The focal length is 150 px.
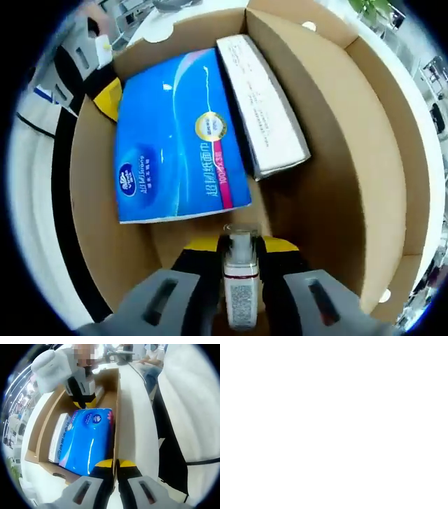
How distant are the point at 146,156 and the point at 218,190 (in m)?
0.049

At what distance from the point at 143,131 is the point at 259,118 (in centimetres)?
7.2

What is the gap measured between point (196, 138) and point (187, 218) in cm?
4.4

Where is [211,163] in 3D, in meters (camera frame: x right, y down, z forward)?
(-0.013, -0.004, 0.077)

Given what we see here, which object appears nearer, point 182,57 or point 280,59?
point 280,59

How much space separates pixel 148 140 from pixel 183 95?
37 mm

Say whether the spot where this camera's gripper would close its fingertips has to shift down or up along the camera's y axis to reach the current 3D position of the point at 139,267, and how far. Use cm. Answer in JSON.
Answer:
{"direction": "down", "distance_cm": 3.0}

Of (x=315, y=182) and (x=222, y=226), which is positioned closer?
(x=315, y=182)

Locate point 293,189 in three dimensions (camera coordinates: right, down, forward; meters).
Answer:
(0.041, 0.013, 0.099)

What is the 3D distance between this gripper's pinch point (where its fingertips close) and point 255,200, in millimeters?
30

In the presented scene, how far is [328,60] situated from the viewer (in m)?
0.064

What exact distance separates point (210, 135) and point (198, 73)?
0.182ft

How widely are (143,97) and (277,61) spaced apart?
97 millimetres

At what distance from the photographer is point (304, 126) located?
69 millimetres

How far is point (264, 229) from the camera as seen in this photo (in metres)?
0.125

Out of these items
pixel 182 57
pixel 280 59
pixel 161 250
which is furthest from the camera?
pixel 161 250

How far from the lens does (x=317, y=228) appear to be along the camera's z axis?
0.246ft

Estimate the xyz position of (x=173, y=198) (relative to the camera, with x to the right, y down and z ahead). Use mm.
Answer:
(-34, 14, 74)

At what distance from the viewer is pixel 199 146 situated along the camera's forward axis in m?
0.077

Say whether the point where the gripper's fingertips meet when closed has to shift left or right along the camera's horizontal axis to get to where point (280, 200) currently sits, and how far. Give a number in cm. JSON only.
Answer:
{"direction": "right", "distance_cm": 2.7}

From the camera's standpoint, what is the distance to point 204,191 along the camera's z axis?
2.94 inches

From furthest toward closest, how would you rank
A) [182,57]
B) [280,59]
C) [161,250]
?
[161,250] → [182,57] → [280,59]

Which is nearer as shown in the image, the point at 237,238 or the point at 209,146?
the point at 209,146

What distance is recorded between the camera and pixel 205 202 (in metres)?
0.075

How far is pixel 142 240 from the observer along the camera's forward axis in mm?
112

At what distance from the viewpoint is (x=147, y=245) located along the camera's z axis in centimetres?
11.6

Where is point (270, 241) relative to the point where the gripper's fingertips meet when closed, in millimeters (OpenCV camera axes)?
(13, -7, -36)
